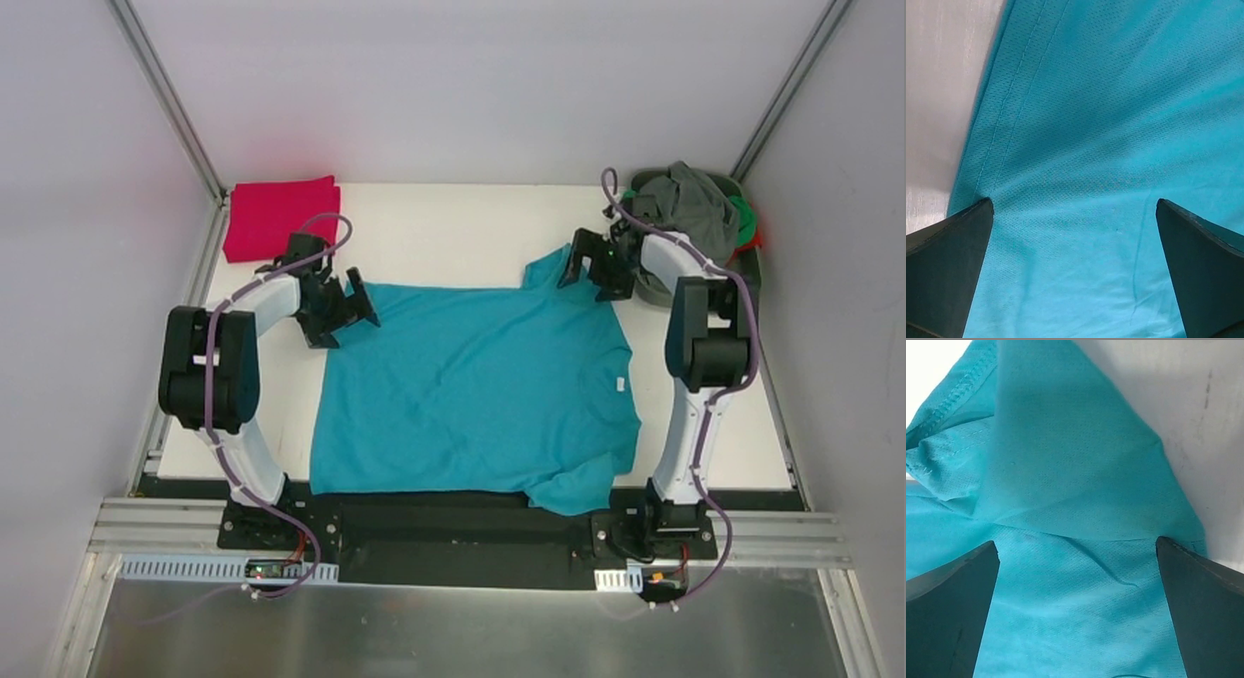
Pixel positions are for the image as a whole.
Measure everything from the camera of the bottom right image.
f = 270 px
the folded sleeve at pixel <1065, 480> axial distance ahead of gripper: 3.0 centimeters
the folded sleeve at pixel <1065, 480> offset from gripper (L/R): Left 0.7 centimeters
